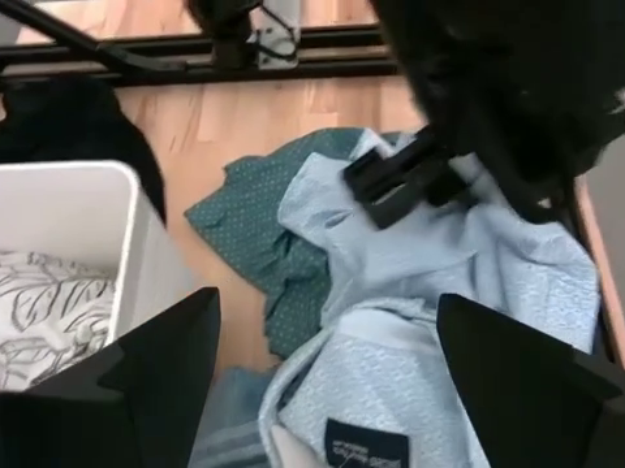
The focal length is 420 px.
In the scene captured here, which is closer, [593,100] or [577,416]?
[577,416]

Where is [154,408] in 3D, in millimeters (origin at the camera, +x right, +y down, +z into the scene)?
(-25, 28, 65)

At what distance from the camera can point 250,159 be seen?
0.473 metres

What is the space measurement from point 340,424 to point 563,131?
21.0 cm

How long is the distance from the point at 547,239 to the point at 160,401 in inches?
12.01

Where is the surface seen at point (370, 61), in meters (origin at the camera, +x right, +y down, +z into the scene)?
(0.074, -0.224, 0.552)

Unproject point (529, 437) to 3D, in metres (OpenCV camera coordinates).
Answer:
(0.037, 0.035, 0.074)

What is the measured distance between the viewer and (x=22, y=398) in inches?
1.44

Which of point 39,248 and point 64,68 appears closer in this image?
point 39,248

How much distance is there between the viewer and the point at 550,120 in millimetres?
194

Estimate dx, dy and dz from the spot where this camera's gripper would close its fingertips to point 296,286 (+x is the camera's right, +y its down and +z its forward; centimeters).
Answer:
(-2.0, 2.8, 27.2)

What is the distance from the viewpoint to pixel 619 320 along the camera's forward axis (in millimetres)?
404

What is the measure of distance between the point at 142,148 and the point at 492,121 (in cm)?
42.5

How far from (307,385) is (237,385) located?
71 millimetres

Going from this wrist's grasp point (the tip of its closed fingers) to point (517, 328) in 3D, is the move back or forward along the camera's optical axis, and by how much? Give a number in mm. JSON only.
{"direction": "back", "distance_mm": 23}

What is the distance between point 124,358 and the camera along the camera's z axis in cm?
6.6

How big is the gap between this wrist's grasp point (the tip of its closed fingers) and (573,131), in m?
0.153

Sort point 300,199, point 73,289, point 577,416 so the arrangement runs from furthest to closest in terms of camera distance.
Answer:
point 300,199, point 73,289, point 577,416

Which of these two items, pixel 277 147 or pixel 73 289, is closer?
pixel 73 289

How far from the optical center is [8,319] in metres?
0.311

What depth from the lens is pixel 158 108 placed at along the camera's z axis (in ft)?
1.810

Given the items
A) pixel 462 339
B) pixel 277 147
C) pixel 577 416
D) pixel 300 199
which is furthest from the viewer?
pixel 277 147

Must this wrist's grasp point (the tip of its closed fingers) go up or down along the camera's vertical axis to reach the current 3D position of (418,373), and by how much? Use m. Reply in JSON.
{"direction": "down", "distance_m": 0.070}

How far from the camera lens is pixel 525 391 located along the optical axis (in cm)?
7.5

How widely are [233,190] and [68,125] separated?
22.8 centimetres

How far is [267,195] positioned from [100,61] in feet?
1.021

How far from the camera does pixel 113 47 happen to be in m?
0.530
